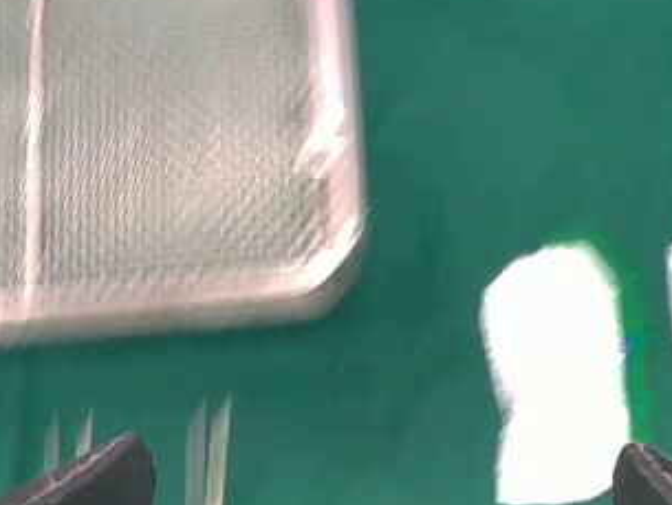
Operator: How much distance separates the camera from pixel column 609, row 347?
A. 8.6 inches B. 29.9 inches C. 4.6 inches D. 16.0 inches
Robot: D. 16.0 inches
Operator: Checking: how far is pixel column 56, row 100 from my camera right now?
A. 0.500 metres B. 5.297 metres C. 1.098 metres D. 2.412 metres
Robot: A. 0.500 metres
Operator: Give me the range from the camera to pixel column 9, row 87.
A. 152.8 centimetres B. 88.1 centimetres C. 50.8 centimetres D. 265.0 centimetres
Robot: C. 50.8 centimetres
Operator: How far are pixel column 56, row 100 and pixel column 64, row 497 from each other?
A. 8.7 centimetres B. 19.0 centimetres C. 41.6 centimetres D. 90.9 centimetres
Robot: C. 41.6 centimetres
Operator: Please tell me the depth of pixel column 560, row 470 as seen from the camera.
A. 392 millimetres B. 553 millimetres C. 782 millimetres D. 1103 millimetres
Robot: A. 392 millimetres
